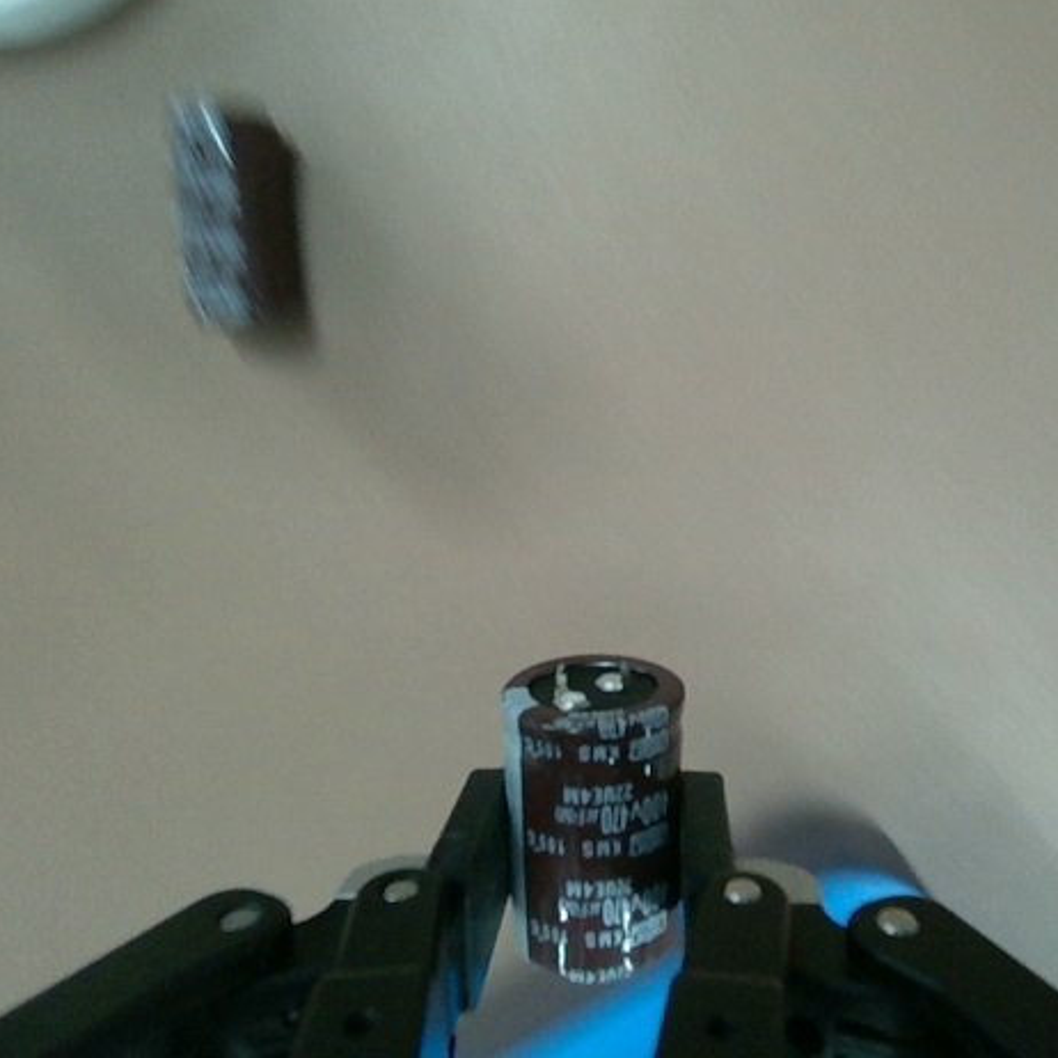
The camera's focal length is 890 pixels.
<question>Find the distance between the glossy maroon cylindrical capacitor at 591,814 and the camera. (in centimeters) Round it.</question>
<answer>It's 13 centimeters away.</answer>
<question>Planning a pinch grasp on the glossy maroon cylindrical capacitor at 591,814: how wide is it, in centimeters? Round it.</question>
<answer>Best guess: 3 centimeters.</answer>
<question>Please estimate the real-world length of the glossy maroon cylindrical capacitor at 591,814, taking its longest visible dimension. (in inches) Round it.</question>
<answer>Estimated 2 inches.</answer>
